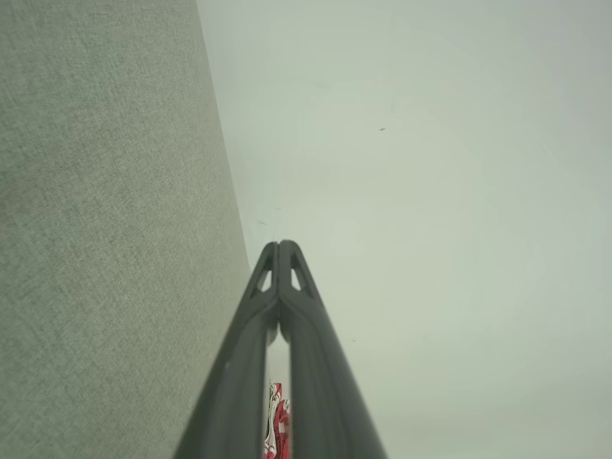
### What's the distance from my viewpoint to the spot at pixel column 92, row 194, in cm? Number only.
17.6

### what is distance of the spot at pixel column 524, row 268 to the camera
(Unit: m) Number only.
0.595

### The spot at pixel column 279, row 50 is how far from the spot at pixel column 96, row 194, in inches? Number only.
15.0

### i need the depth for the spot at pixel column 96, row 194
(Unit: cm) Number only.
17.9

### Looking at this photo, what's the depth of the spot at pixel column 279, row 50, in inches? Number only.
18.1

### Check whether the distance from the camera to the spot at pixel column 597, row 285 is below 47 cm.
no

